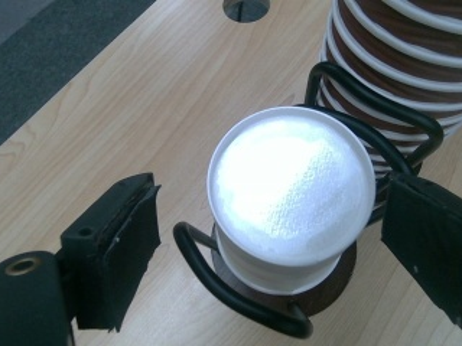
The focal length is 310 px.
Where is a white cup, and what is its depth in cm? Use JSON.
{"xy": [290, 176], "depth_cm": 10.9}
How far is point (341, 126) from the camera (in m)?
0.11
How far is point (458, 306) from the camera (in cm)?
7.0
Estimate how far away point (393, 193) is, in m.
0.09
